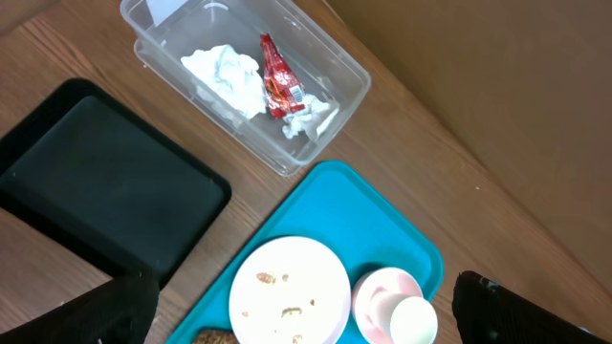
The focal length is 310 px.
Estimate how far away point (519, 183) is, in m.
0.594
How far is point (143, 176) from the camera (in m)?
0.449
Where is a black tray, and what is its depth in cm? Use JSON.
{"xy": [105, 185], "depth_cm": 43.3}
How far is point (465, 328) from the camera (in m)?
0.089
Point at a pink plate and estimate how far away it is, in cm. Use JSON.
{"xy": [389, 280], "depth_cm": 49.0}
